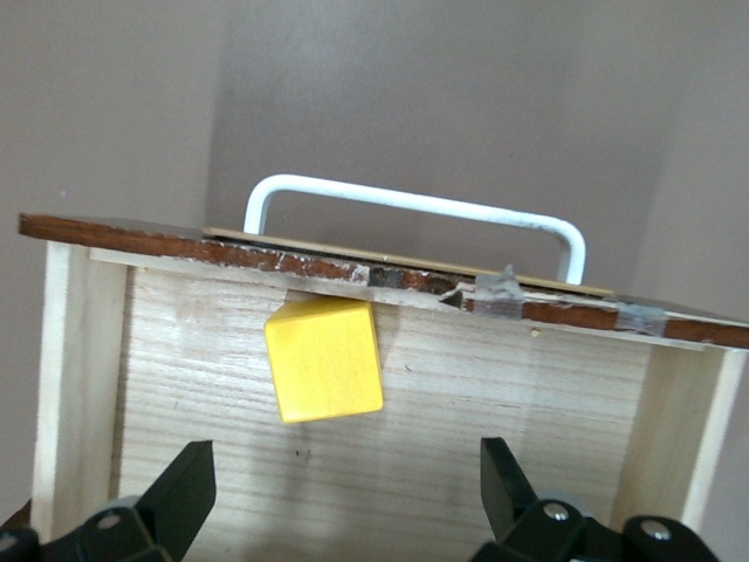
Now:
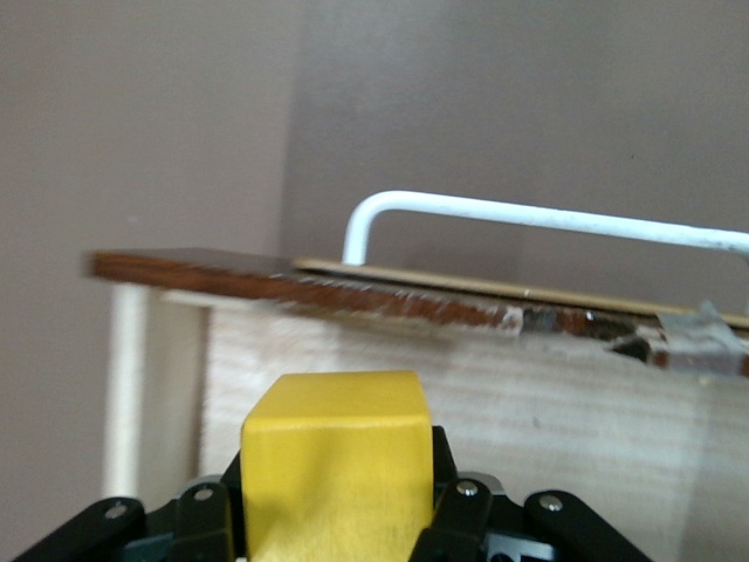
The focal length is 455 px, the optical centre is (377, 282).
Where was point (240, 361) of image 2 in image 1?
[160, 316]
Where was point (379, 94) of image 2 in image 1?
[297, 89]
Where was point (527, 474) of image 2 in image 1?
[401, 411]
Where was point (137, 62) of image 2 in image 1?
[67, 43]
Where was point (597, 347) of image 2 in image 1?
[434, 300]
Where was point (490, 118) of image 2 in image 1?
[394, 116]
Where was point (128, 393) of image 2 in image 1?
[56, 336]
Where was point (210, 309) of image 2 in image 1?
[133, 271]
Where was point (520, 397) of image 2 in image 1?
[394, 347]
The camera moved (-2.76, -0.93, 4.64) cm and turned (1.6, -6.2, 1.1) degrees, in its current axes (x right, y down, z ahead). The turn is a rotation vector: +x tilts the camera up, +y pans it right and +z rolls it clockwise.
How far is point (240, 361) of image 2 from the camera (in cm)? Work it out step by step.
Same point in image 1: (160, 316)
Lens distortion: small
With the camera's turn undone = (160, 316) rotated by (-1.6, 6.2, -1.1) degrees = (218, 331)
Shift in y = 331 - 361 = -30 px
Pixels from centre = 331 - 282 = 49 px
Depth = (focal length × move down - pixels from centre × move ahead) / shift = (455 × (-0.93) - 49 × 4.64) / (-30) = (-423.15 - 227.36) / (-30) = -650.51 / (-30) = 21.7 cm
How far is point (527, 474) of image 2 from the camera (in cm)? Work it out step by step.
Same point in image 1: (401, 411)
Lens distortion: small
With the camera's turn undone = (401, 411) rotated by (-1.6, 6.2, -1.1) degrees = (454, 426)
Shift in x = 454 - 527 = -73 px
Pixels from centre = 454 - 377 = 77 px
Depth = (focal length × move right - pixels from centre × move ahead) / shift = (455 × (-2.76) - 77 × 4.64) / (-73) = (-1255.8 - 357.28) / (-73) = -1613.08 / (-73) = 22.1 cm
